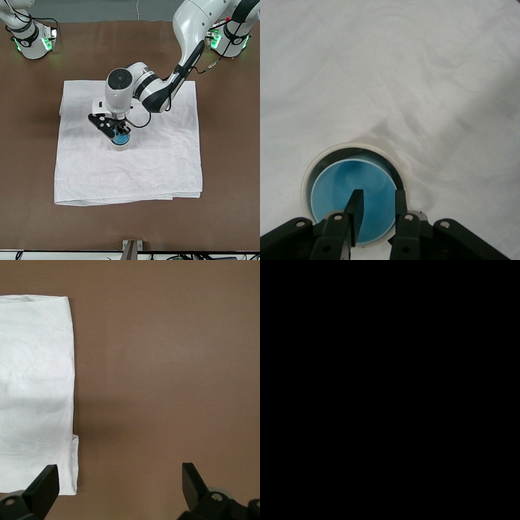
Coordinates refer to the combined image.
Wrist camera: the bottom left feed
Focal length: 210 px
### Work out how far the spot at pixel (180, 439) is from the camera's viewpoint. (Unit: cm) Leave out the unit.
63.6

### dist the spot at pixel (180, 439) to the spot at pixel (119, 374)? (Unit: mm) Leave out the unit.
270

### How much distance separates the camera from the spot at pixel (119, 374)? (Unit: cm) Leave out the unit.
62.9

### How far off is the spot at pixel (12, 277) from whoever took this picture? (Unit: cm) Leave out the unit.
61.9

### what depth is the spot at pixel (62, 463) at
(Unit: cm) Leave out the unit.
63.7

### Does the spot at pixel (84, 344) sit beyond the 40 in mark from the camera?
No

